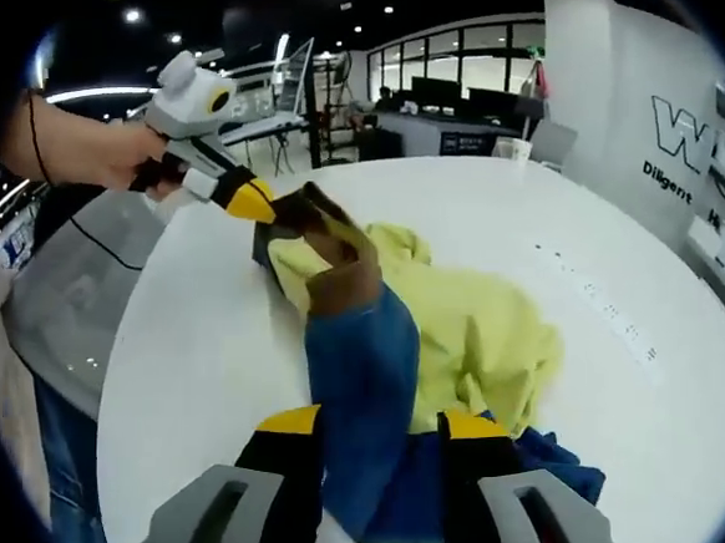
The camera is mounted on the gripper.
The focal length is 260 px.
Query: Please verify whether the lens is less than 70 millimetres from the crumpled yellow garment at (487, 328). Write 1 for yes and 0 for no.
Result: 0
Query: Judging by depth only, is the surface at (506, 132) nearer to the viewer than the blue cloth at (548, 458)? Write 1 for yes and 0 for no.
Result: 0
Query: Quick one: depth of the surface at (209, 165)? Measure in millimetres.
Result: ~195 millimetres
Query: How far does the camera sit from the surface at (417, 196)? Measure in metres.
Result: ~0.457 metres
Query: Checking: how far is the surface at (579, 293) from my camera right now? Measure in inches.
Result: ~9.6 inches
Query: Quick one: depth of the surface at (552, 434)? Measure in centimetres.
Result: ~12.5 centimetres
